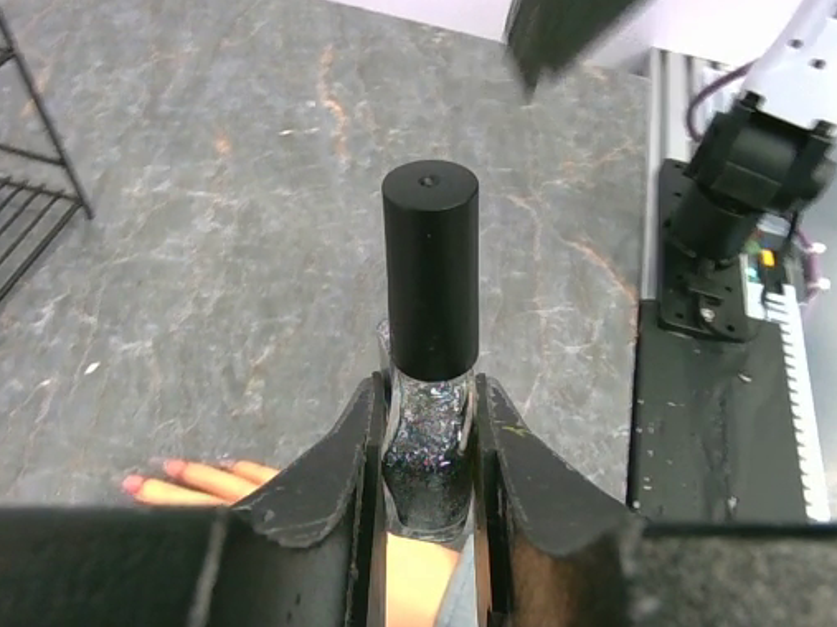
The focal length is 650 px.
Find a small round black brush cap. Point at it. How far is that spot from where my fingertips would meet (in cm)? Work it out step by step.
Where the fingertips would meet: at (436, 393), depth ≈ 14.9 cm
Small round black brush cap: at (428, 195), depth ≈ 9.4 cm
Forward = object depth − fingertip depth = 9.4 − 14.9 = -5.5 cm
Right of the fingertips ≈ -0.1 cm
Down from the fingertips ≈ -3.6 cm
Straight-line distance = √(forward² + right² + down²) = √((-5.5)² + (-0.1)² + (-3.6)²) = 6.6 cm
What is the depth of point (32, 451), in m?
0.38
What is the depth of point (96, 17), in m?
0.64
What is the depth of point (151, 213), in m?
0.50
